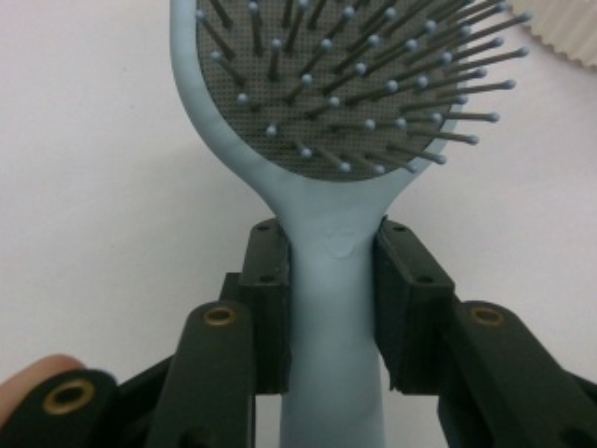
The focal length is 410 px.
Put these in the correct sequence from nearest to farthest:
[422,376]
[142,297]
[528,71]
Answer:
1. [422,376]
2. [142,297]
3. [528,71]

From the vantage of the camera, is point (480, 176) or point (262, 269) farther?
point (480, 176)

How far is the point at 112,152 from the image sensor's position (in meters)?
0.184

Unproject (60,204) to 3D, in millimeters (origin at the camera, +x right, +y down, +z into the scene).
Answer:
(-104, -9, 173)

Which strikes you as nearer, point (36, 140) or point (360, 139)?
point (360, 139)

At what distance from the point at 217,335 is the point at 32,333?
4.96 inches

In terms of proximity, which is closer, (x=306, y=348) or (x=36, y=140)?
(x=306, y=348)

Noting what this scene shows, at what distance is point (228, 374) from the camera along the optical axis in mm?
57

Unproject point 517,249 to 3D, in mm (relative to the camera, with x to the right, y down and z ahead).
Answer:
(89, 10, 165)

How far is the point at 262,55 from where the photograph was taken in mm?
79

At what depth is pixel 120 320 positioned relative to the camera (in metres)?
0.153

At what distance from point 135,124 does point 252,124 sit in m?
0.129

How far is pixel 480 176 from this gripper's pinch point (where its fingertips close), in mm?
100

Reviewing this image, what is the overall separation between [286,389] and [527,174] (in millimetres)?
152

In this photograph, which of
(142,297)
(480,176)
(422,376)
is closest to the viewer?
(422,376)

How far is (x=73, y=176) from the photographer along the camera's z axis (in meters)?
0.179

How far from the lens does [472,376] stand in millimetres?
60

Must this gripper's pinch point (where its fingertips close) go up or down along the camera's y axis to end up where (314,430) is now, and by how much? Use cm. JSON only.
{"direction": "down", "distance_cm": 3.6}

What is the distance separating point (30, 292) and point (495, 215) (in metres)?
0.192

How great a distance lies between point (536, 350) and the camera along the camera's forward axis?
6.2 cm

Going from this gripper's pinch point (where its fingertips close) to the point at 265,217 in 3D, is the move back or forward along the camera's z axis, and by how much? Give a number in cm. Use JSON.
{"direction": "forward", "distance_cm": 5.7}

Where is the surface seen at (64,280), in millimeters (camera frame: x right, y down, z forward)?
(-94, 23, 160)

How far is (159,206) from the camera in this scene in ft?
0.566

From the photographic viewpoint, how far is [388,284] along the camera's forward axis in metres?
0.083

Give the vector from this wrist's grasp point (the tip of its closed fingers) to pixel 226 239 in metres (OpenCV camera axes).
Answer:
(-0.039, 0.000, 0.053)

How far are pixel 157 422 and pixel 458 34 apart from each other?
8.5 centimetres

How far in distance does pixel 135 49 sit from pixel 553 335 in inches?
9.10
